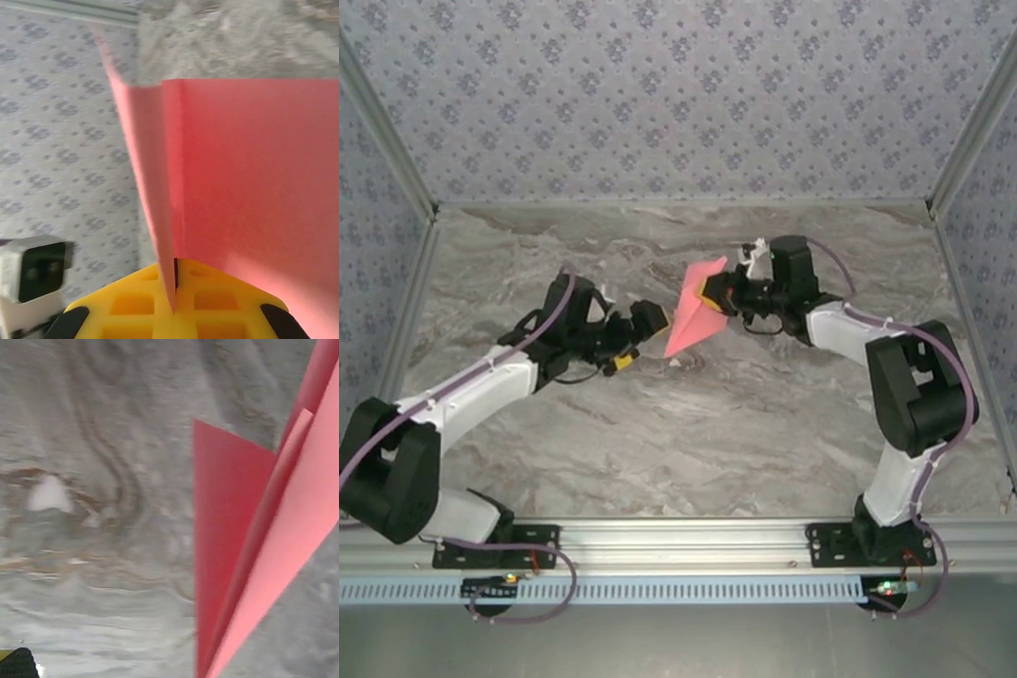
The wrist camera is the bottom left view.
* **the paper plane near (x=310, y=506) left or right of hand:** right
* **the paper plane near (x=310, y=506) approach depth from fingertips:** 41 millimeters
